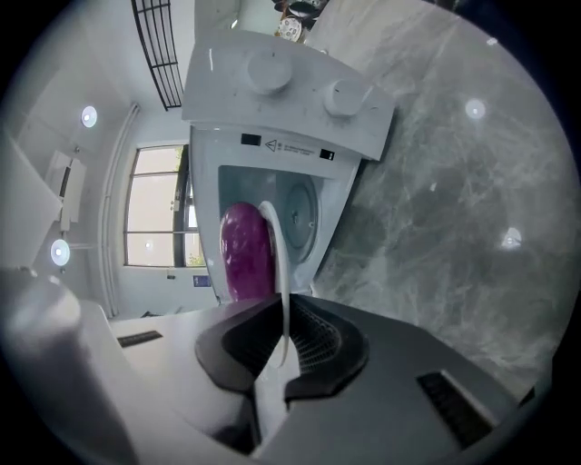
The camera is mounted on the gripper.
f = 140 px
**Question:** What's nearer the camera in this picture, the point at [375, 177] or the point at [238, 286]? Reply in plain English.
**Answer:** The point at [238, 286] is nearer the lens.

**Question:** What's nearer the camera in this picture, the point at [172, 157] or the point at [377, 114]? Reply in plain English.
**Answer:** The point at [377, 114] is nearer the lens.

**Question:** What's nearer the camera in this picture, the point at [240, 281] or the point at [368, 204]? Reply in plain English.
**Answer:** The point at [240, 281] is nearer the lens.

